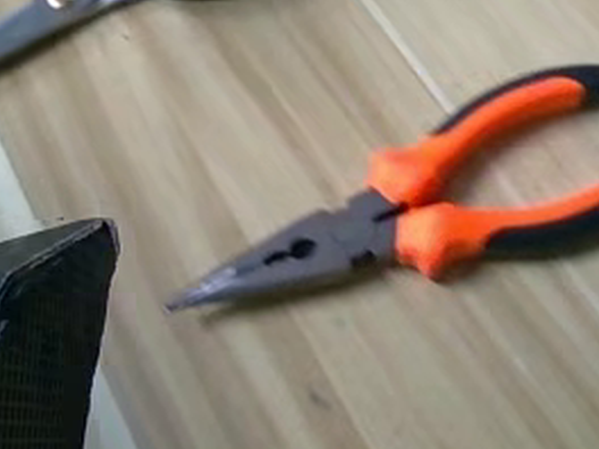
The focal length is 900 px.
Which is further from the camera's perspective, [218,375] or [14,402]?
[218,375]

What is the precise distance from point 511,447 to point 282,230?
0.093 metres

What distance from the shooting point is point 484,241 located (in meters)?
0.268

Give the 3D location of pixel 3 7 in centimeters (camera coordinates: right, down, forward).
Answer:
(-11.2, -8.3, 34.2)

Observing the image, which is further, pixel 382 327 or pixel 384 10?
pixel 384 10

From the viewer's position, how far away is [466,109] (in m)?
0.287

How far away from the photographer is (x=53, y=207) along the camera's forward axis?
11.80 inches

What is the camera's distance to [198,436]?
0.261 metres

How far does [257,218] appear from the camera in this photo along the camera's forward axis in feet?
0.952

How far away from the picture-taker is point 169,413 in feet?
0.869

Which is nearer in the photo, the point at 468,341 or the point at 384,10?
the point at 468,341

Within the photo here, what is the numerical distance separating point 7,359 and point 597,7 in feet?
0.934

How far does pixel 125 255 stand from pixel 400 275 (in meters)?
0.087

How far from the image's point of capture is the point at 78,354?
9.1 cm

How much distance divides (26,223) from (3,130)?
0.129 ft

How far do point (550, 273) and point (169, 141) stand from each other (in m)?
0.133

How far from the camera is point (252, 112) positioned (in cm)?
30.9

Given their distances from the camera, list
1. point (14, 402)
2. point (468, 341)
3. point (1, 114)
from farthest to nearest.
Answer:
1. point (1, 114)
2. point (468, 341)
3. point (14, 402)

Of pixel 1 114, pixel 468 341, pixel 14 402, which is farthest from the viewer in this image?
pixel 1 114

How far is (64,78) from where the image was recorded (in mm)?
324

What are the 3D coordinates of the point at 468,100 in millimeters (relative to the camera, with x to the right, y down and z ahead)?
(58, -42, 301)

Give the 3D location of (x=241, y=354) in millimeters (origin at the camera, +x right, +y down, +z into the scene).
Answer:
(-17, 39, 270)
